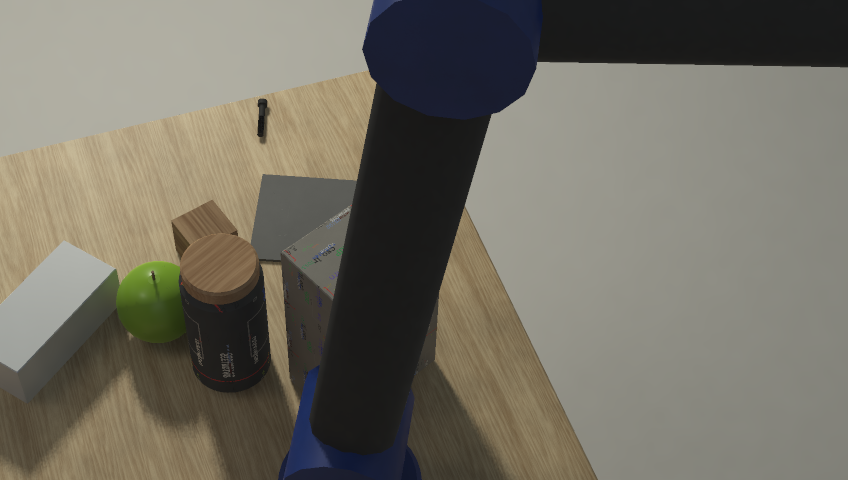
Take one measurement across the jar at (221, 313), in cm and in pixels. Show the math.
True size ≈ 6.5 cm
Endpoints: (184, 317), (266, 309)
Apparent size = √((266 − 184)² + (317 − 309)²) = 82 px
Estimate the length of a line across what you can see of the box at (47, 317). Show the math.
True size ≈ 7.1 cm
Endpoints: (16, 289), (79, 347)
Apparent size = √((79 − 16)² + (347 − 289)²) = 86 px
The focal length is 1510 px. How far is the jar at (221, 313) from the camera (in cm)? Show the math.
Depth = focal length × true size / apparent size = 1510 × 6.5 / 82 = 119.7 cm
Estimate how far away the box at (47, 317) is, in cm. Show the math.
Depth = focal length × true size / apparent size = 1510 × 7.1 / 86 = 124.7 cm
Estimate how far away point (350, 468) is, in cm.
106.5
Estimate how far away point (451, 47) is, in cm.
73.0
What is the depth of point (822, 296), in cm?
209.4
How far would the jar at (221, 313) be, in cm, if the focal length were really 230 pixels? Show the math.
Depth = focal length × true size / apparent size = 230 × 6.5 / 82 = 18.2 cm
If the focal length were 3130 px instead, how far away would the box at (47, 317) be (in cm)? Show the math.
Depth = focal length × true size / apparent size = 3130 × 7.1 / 86 = 258.4 cm
